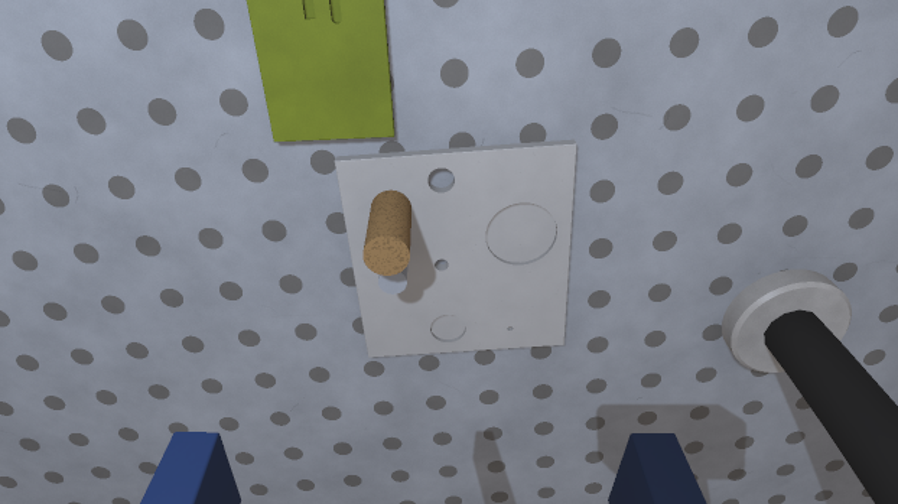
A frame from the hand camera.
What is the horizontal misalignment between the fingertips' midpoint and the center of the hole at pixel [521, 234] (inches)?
4.8
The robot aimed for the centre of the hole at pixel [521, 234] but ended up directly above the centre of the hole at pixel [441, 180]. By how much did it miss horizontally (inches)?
2.8
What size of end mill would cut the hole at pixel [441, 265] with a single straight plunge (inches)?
0.4
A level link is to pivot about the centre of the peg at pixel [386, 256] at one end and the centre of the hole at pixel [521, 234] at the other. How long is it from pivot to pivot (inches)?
3.7
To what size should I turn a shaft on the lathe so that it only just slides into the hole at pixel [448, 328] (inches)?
1.1
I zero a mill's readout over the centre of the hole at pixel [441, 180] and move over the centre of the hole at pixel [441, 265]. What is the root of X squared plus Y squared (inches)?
2.6
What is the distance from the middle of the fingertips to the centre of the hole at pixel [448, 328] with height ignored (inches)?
7.3
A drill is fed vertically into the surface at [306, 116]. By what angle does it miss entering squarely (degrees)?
0
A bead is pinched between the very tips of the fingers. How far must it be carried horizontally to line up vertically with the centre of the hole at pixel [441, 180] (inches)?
2.4
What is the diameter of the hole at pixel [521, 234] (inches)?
2.0
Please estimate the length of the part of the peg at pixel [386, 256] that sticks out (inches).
2.4
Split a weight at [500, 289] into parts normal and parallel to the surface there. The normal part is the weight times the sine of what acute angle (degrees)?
90
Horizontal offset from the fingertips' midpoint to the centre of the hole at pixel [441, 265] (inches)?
5.0
